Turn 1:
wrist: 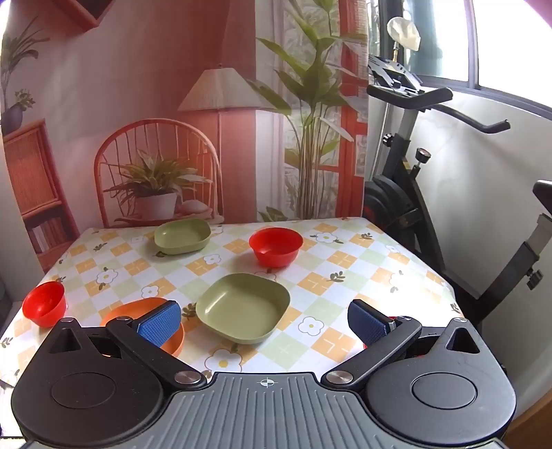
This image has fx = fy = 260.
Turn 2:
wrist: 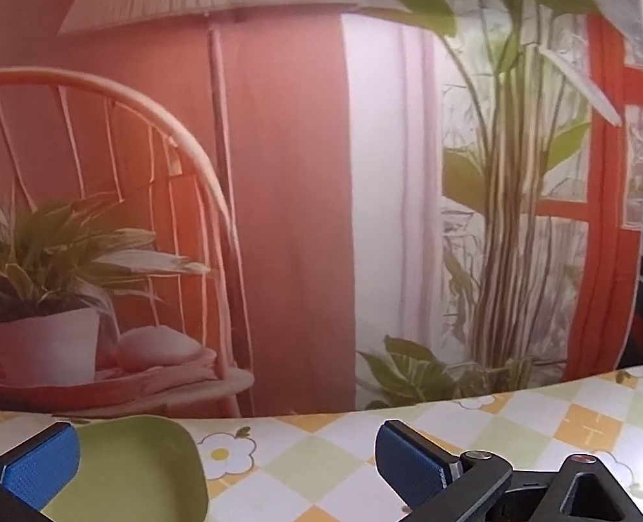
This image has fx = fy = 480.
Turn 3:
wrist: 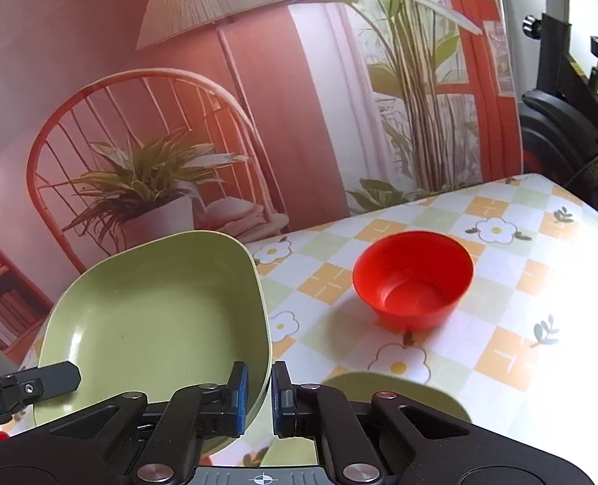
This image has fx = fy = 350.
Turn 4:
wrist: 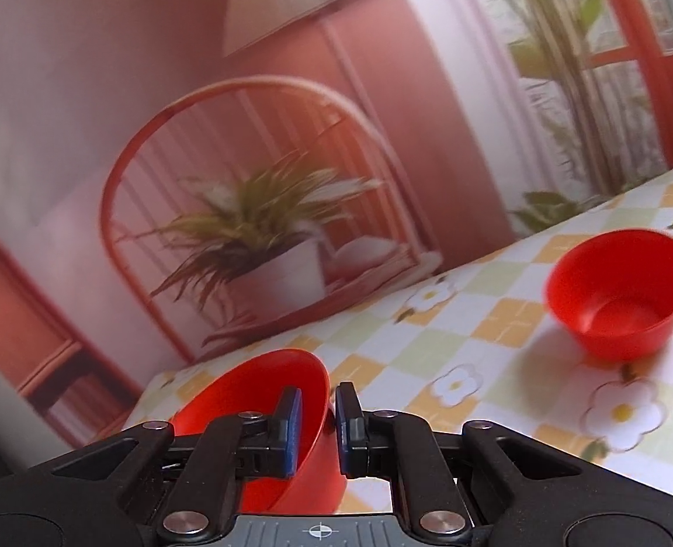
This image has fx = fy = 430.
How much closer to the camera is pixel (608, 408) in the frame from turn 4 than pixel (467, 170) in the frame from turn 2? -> 8.9 inches
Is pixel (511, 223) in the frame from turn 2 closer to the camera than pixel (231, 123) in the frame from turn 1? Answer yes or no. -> yes
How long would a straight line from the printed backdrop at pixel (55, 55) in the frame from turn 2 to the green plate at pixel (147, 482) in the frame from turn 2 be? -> 13.7 inches
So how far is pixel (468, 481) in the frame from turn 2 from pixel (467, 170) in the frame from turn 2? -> 16.6 inches
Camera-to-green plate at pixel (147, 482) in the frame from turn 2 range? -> 12.7 inches
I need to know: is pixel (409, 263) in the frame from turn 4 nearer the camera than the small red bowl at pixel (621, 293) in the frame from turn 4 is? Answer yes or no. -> no
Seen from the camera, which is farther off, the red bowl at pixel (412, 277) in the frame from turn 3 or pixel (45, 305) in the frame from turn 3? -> pixel (45, 305) in the frame from turn 3
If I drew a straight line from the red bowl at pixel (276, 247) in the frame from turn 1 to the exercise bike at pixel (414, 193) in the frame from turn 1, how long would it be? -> 21.4 inches
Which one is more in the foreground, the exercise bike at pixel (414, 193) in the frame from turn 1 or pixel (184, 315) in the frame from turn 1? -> pixel (184, 315) in the frame from turn 1
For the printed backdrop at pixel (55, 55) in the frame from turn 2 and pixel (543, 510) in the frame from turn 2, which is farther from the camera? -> the printed backdrop at pixel (55, 55) in the frame from turn 2
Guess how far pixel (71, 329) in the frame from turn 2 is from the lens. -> 17.4 inches
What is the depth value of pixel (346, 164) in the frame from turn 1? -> 32.9 inches
